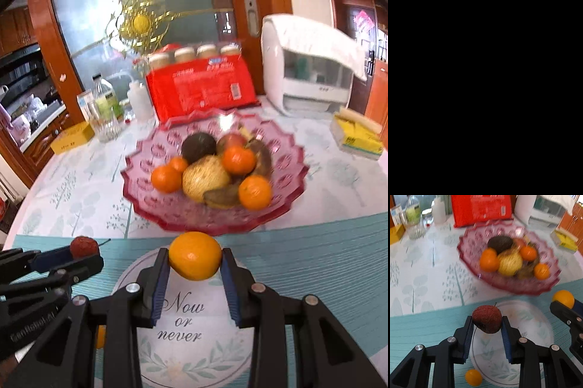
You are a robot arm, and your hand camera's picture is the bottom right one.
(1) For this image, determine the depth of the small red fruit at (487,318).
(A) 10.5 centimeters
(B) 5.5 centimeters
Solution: (A)
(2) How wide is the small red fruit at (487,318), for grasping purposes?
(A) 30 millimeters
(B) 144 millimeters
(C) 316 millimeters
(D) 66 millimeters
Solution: (A)
